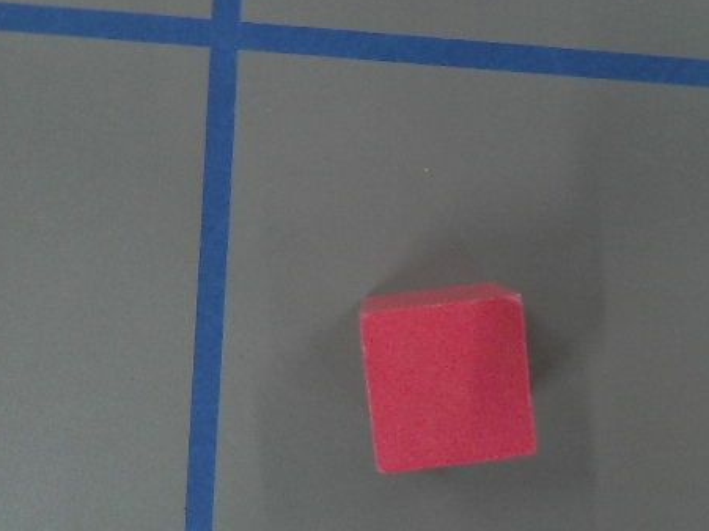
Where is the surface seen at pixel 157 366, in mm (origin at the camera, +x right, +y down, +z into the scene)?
(-71, 37, 272)

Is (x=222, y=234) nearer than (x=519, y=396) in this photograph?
No

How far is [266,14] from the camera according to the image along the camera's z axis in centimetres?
26.3

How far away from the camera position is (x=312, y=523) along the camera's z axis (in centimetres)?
27.5

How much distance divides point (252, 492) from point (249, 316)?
0.215 ft

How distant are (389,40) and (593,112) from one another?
7.9 centimetres

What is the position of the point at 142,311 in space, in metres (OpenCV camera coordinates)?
(-0.077, 0.017, 0.271)

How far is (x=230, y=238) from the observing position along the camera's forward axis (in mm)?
268

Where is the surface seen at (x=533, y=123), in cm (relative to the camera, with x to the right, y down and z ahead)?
(6.5, -5.2, 26.2)

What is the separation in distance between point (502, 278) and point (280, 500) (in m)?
0.116

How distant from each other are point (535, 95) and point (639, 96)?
38 millimetres

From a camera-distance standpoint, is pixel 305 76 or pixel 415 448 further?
pixel 305 76

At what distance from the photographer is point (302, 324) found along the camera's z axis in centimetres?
27.0

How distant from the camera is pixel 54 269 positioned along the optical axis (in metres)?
0.271

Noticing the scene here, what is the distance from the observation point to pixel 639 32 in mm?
258

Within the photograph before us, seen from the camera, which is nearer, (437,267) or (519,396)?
(519,396)

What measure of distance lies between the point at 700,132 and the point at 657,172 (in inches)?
0.84

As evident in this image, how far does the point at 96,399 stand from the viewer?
0.899ft

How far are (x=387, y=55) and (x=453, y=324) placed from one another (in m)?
0.105

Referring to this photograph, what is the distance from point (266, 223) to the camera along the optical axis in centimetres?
26.7

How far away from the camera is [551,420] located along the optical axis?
269 mm
